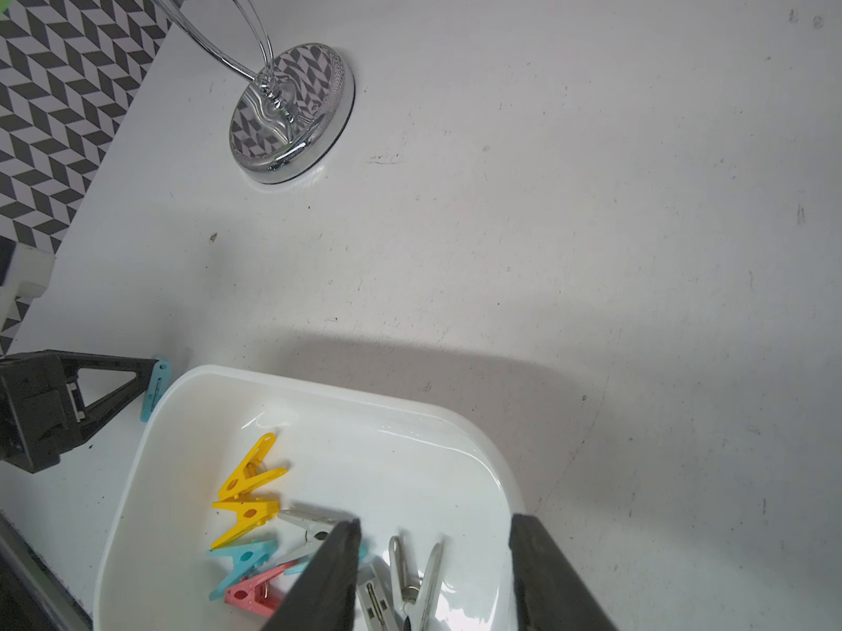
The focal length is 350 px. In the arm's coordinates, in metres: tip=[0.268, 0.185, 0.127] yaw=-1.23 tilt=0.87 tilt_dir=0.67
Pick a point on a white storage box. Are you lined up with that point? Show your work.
White storage box: at (391, 461)
Where the gripper would land if lowered straight down: (489, 494)
Offset right in the picture ≈ -0.059 m
Offset up in the picture ≈ 0.016 m
Picture right, in the arm's axes = (cos(yaw), sin(yaw)) = (cos(-1.23), sin(-1.23)) = (0.334, -0.942)
Picture up, in the arm's axes = (-sin(yaw), cos(yaw)) = (0.942, 0.334)
Move = offset right × picture right + offset up × picture up = -0.059 × (0.334, -0.942) + 0.016 × (0.942, 0.334) = (-0.005, 0.061) m
Target = tip + move = (0.268, 0.185) + (-0.005, 0.061) = (0.263, 0.246) m
Distance to move = √((-0.005)² + 0.061²) = 0.061 m
Lined up (within 0.02 m)? 0.061 ≥ 0.02, so no
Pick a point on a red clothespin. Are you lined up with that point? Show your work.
Red clothespin: at (251, 594)
Where the gripper would land if lowered straight down: (489, 494)
Offset right in the picture ≈ -0.153 m
Offset up in the picture ≈ -0.060 m
Picture right, in the arm's axes = (cos(yaw), sin(yaw)) = (cos(-1.23), sin(-1.23)) = (0.334, -0.942)
Picture up, in the arm's axes = (-sin(yaw), cos(yaw)) = (0.942, 0.334)
Move = offset right × picture right + offset up × picture up = -0.153 × (0.334, -0.942) + (-0.060) × (0.942, 0.334) = (-0.108, 0.124) m
Target = tip + move = (0.268, 0.185) + (-0.108, 0.124) = (0.160, 0.309) m
Distance to move = √((-0.108)² + 0.124²) = 0.164 m
Lined up (within 0.02 m)? 0.164 ≥ 0.02, so no
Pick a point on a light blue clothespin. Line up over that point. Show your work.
Light blue clothespin: at (251, 555)
Where the gripper would land if lowered straight down: (489, 494)
Offset right in the picture ≈ -0.160 m
Offset up in the picture ≈ -0.042 m
Picture right, in the arm's axes = (cos(yaw), sin(yaw)) = (cos(-1.23), sin(-1.23)) = (0.334, -0.942)
Picture up, in the arm's axes = (-sin(yaw), cos(yaw)) = (0.942, 0.334)
Move = offset right × picture right + offset up × picture up = -0.160 × (0.334, -0.942) + (-0.042) × (0.942, 0.334) = (-0.093, 0.137) m
Target = tip + move = (0.268, 0.185) + (-0.093, 0.137) = (0.175, 0.322) m
Distance to move = √((-0.093)² + 0.137²) = 0.166 m
Already lined up (within 0.02 m)? 0.166 ≥ 0.02, so no
